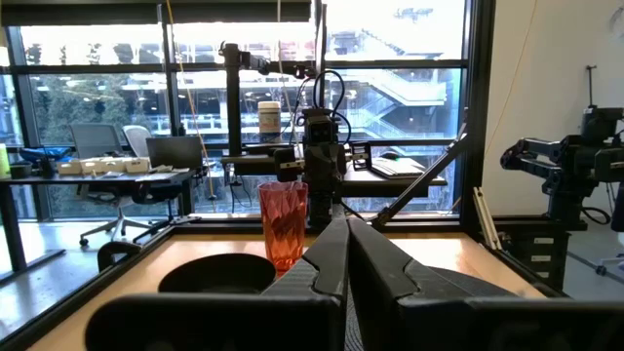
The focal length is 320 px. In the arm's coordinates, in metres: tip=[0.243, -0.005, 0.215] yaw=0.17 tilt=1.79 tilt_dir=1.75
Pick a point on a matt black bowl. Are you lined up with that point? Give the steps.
Matt black bowl: at (228, 273)
Going straight down, the gripper lands: below the picture
Offset right in the picture ≈ -0.149 m
Offset up in the picture ≈ 0.375 m
Picture right, in the arm's axes = (cos(yaw), sin(yaw)) = (cos(0.17), sin(0.17)) = (0.986, 0.169)
Picture up, in the arm's axes = (-sin(yaw), cos(yaw)) = (-0.169, 0.986)
Move = offset right · picture right + offset up · picture up = -0.149 · (0.986, 0.169) + 0.375 · (-0.169, 0.986) = (-0.210, 0.345) m
Target = tip + move = (0.243, -0.005) + (-0.210, 0.345) = (0.033, 0.340) m
Length of the move = √((-0.210)² + 0.345²) = 0.404 m
Lined up (within 0.02 m)? 0.404 ≥ 0.02, so no
